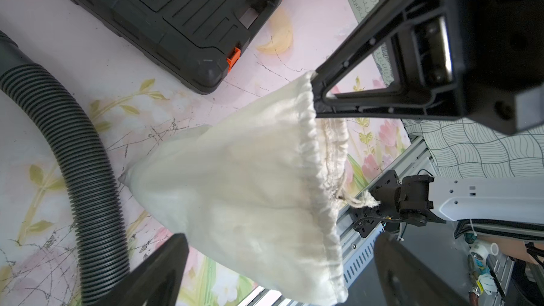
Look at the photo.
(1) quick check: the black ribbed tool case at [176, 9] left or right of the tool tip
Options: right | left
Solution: left
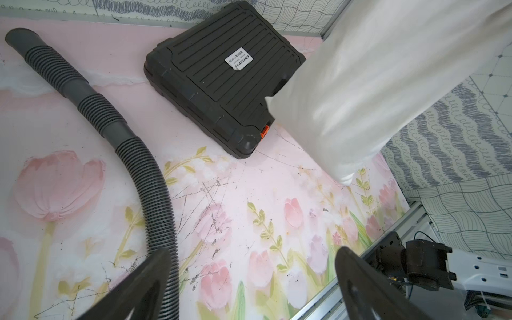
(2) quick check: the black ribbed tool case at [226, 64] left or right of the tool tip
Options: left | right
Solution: left
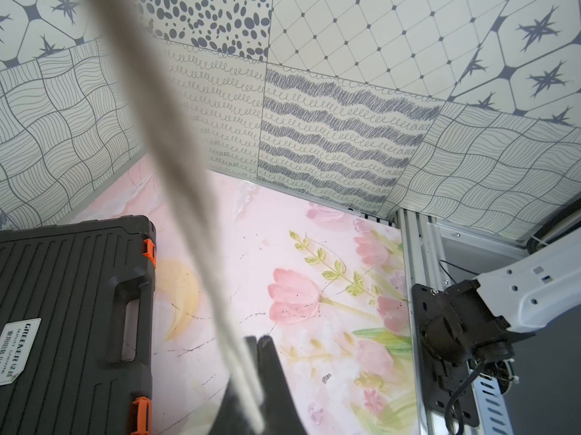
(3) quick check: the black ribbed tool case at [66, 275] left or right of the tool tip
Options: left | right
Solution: left
